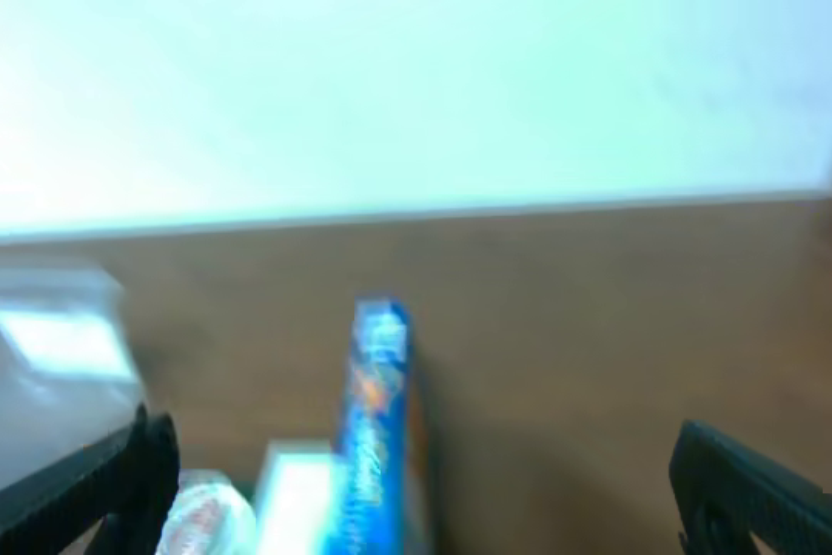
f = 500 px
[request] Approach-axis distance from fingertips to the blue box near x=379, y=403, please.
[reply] About 0.110 m
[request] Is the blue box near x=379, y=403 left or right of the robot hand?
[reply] Left
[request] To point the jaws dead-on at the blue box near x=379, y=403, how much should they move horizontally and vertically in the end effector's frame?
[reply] 0.021 m left, 0.075 m down
